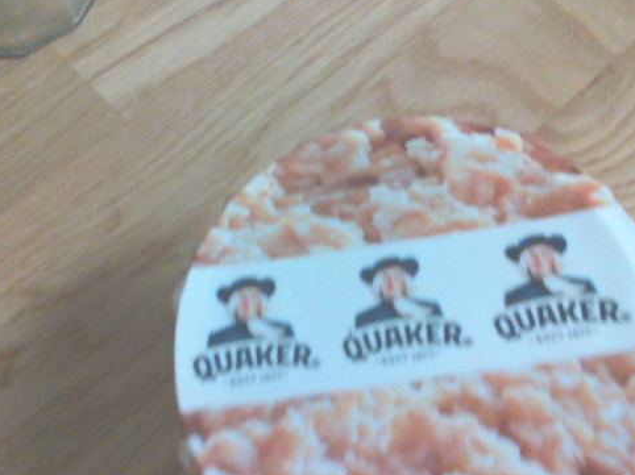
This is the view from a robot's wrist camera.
the spot at pixel [228, 136] observed depth:
263 mm
the spot at pixel [19, 111] distance from lens:
273 mm
deeper of the spot at pixel [84, 65] and the spot at pixel [186, 261]:
the spot at pixel [84, 65]
the spot at pixel [485, 34] distance from the spot at pixel [186, 261]:
128 mm
the spot at pixel [166, 109] camera depth:
270 mm
